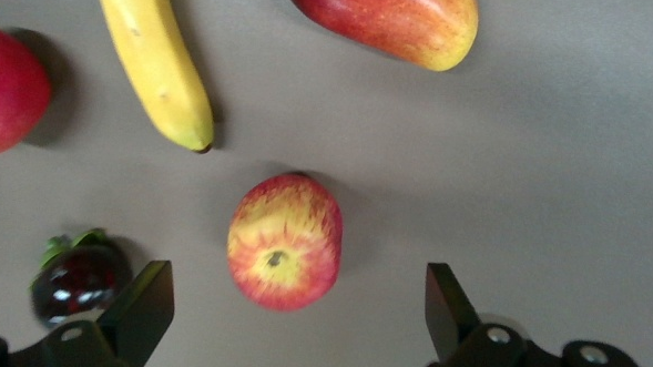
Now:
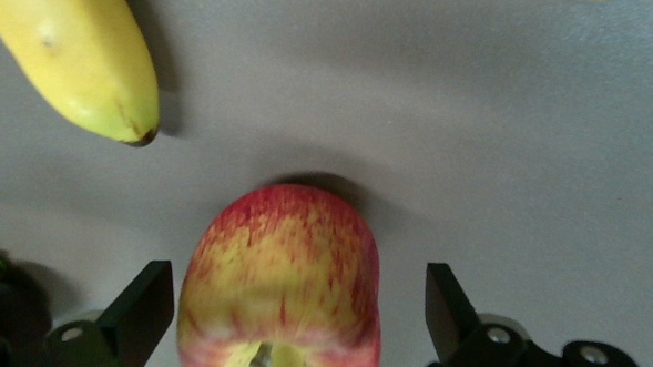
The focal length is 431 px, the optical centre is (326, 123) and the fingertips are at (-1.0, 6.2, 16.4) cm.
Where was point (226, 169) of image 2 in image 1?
[251, 168]
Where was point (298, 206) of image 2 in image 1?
[294, 183]
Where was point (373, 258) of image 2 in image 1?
[336, 213]
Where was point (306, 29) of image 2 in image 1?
[297, 86]
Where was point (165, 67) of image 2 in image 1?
[216, 108]
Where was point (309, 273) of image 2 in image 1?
[298, 211]
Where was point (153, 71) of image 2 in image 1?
[210, 110]
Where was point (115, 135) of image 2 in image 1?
[191, 146]
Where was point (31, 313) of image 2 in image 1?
[123, 265]
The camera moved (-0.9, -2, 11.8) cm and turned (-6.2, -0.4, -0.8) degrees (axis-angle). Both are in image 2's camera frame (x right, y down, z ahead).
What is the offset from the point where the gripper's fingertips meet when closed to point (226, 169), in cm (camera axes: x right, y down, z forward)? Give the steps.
Match in image 1: (251, 168)
Lens distortion: small
Without the rotation = (251, 168) rotated by (6.2, 0.4, 0.8) degrees = (254, 120)
Disparity in y = 120 - 169 = -49 px
Pixels from centre = 120 - 123 = -3 px
Depth = (focal length * move down - pixels from centre * move ahead) / disparity = (431 * (-2) - (-3) * 11.8) / (-49) = (-862 - (-35.4)) / (-49) = -826.6 / (-49) = 16.9 cm
Right of the camera = (x - centre x) * depth / focal length = (226 - 326) * 16.9 / 431 = -3.9 cm
Down from the camera = (y - centre y) * depth / focal length = (169 - 123) * 16.9 / 431 = 1.8 cm
From the fingertips = (right, down, depth) - fingertips = (-3.9, 1.8, 16.9) - (-1.0, 6.2, 16.4) = (-2.9, -4.4, 0.5) cm
Between the fingers? no
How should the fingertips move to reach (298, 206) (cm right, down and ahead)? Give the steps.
Match in image 1: (294, 183)
Lens distortion: small
Without the rotation = (294, 183) rotated by (6.2, 0.4, 0.8) degrees = (297, 136)
Disparity in y = 136 - 206 = -70 px
Pixels from centre = 136 - 123 = 13 px
Depth = (focal length * move down - pixels from centre * move ahead) / disparity = (431 * (-2) - 13 * 11.8) / (-70) = (-862 - 153.4) / (-70) = -1015.4 / (-70) = 14.5 cm
Right of the camera = (x - centre x) * depth / focal length = (298 - 326) * 14.5 / 431 = -0.9 cm
Down from the camera = (y - centre y) * depth / focal length = (206 - 123) * 14.5 / 431 = 2.8 cm
From the fingertips = (right, down, depth) - fingertips = (-0.9, 2.8, 14.5) - (-1.0, 6.2, 16.4) = (0.1, -3.4, -1.9) cm
Between the fingers? no
